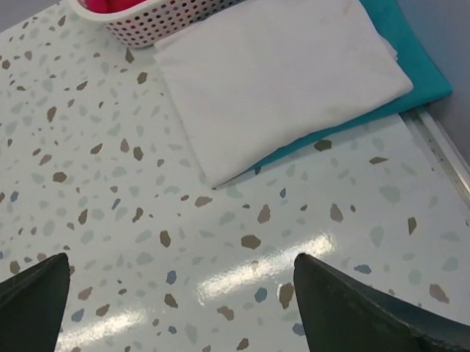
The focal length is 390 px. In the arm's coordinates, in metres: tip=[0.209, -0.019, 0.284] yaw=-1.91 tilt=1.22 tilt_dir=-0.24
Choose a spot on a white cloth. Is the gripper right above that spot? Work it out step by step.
White cloth: pixel (291, 62)
Going straight down, the gripper lands at: (256, 316)
Gap right in the picture ≈ 0.060 m
Gap up in the picture ≈ 0.264 m
Picture right, in the arm's axes = (cos(yaw), sin(yaw)) = (cos(-1.91), sin(-1.91)) = (-0.333, -0.943)
Picture up, in the arm's axes = (-sin(yaw), cos(yaw)) = (0.943, -0.333)
Move = gap right * picture right + gap up * picture up = 0.060 * (-0.333, -0.943) + 0.264 * (0.943, -0.333) = (0.229, -0.144) m
Target = tip + move = (0.209, -0.019) + (0.229, -0.144) = (0.438, -0.163) m
Distance to move = sqrt(0.229^2 + (-0.144)^2) = 0.271 m
Lined up (within 0.02 m)? 0.271 >= 0.02, so no
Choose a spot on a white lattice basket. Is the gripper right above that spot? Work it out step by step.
White lattice basket: pixel (138, 27)
Going straight down, the gripper lands at: (256, 316)
Gap right in the picture ≈ -0.117 m
Gap up in the picture ≈ 0.346 m
Picture right, in the arm's axes = (cos(yaw), sin(yaw)) = (cos(-1.91), sin(-1.91)) = (-0.333, -0.943)
Picture up, in the arm's axes = (-sin(yaw), cos(yaw)) = (0.943, -0.333)
Move = gap right * picture right + gap up * picture up = -0.117 * (-0.333, -0.943) + 0.346 * (0.943, -0.333) = (0.365, -0.005) m
Target = tip + move = (0.209, -0.019) + (0.365, -0.005) = (0.574, -0.024) m
Distance to move = sqrt(0.365^2 + (-0.005)^2) = 0.365 m
Lined up (within 0.02 m)? 0.365 >= 0.02, so no
